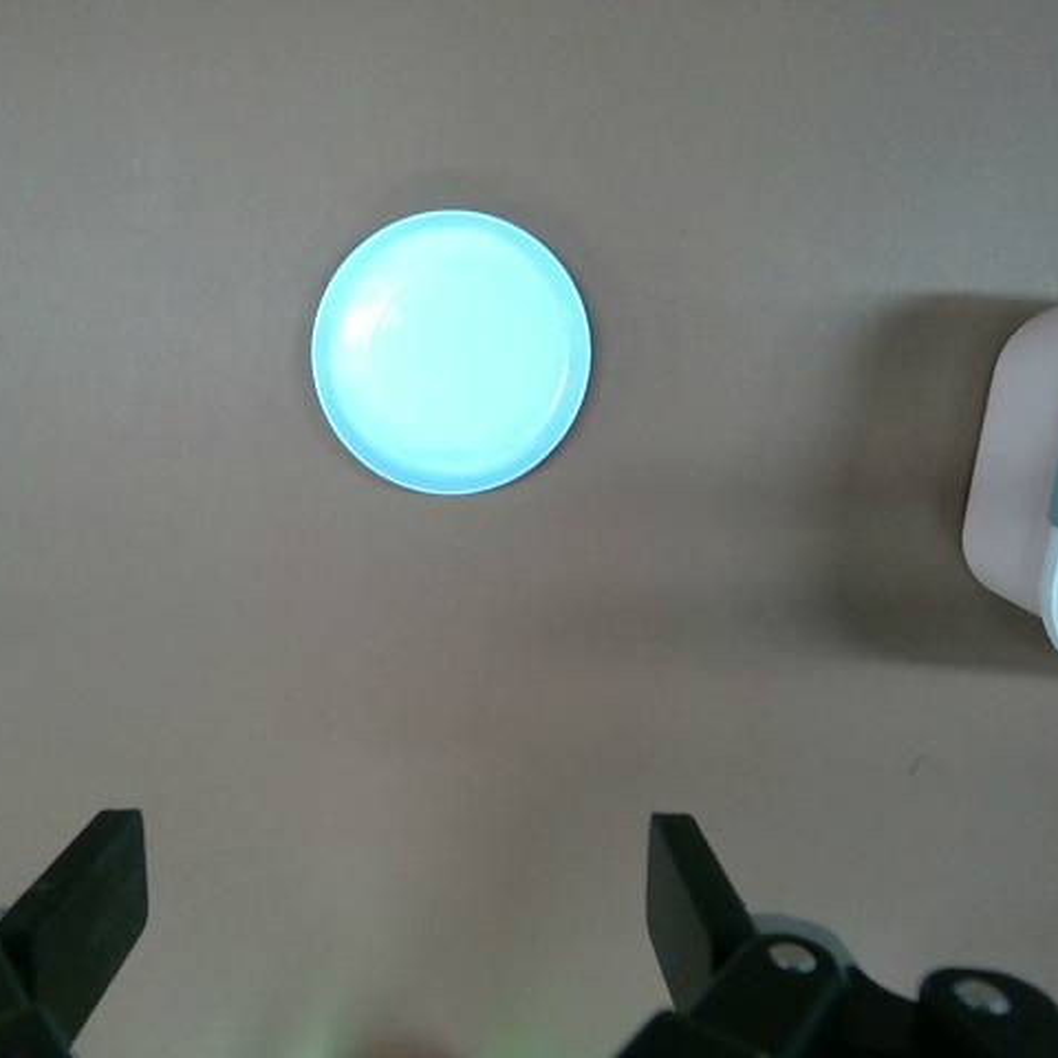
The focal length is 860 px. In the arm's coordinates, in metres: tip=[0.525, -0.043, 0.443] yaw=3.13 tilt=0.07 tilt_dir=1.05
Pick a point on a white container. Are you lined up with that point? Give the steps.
White container: pixel (1056, 523)
Where the gripper would land: (458, 531)
Offset right in the picture ≈ 0.319 m
Offset up in the picture ≈ 0.022 m
Picture right, in the arm's axes = (cos(yaw), sin(yaw)) = (cos(3.13), sin(3.13)) = (-1.000, 0.012)
Picture up, in the arm's axes = (-sin(yaw), cos(yaw)) = (-0.012, -1.000)
Move = offset right · picture right + offset up · picture up = 0.319 · (-1.000, 0.012) + 0.022 · (-0.012, -1.000) = (-0.319, -0.018) m
New position = tip + move = (0.525, -0.043) + (-0.319, -0.018) = (0.206, -0.061) m
Distance to move = √((-0.319)² + (-0.018)²) = 0.320 m
Lined up (within 0.02 m)? 0.320 ≥ 0.02, so no
